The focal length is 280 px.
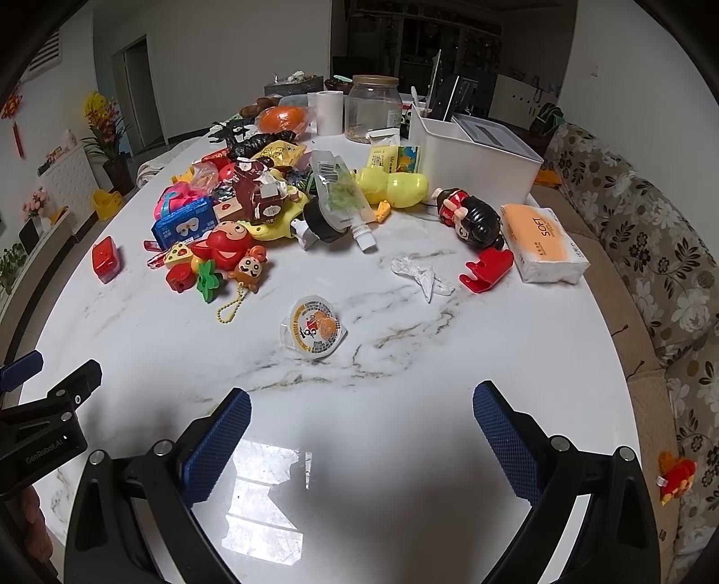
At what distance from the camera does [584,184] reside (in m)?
1.06

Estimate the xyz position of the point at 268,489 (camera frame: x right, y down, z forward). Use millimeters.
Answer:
(-62, 119, 149)

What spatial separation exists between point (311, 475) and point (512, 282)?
0.27 m

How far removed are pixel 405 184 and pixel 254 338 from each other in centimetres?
23.7

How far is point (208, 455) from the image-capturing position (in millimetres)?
70

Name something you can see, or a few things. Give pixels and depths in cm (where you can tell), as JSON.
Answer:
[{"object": "glass jar", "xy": [373, 108]}, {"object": "clear drink pouch", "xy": [337, 189]}, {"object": "white marble table", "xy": [405, 360], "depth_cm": 21.3}, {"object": "crumpled white wrapper", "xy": [420, 274], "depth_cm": 25.2}, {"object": "white bin", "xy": [477, 153], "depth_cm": 26.9}, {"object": "empty clear jelly cup", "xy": [313, 334]}]

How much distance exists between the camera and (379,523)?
14.0 centimetres

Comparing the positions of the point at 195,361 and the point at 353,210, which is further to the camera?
the point at 353,210

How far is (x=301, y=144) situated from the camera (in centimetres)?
48.1

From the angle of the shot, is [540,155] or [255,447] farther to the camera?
[540,155]

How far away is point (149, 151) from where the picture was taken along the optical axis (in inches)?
102.05

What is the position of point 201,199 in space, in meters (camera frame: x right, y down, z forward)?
(-0.196, -0.137, 0.277)

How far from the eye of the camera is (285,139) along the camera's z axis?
13.62 inches

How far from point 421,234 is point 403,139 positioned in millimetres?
358

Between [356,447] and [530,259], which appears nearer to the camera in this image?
[356,447]

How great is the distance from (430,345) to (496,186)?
23.5 centimetres

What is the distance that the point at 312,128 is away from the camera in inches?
20.07

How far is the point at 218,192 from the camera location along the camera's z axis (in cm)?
28.3
